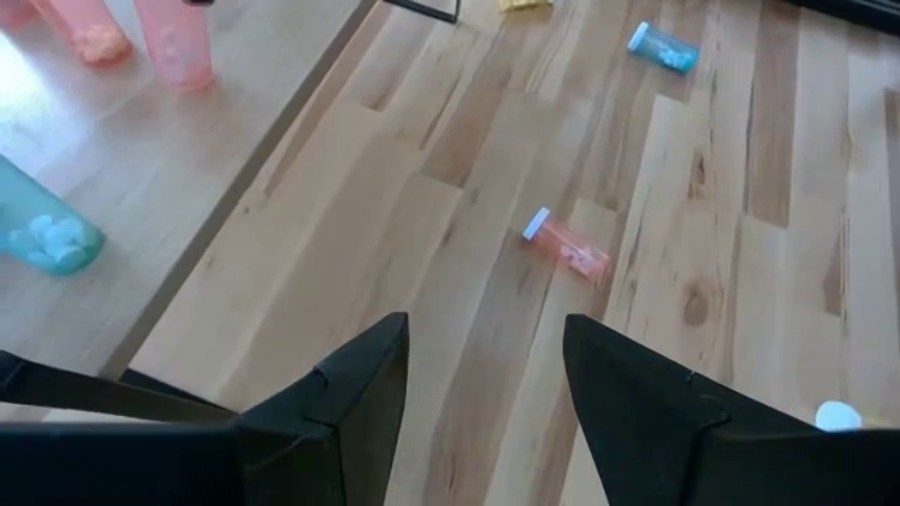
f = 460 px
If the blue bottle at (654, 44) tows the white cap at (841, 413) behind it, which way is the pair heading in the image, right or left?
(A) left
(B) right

(A) left

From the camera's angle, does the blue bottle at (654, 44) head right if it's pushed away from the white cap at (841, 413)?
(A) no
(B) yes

(A) no

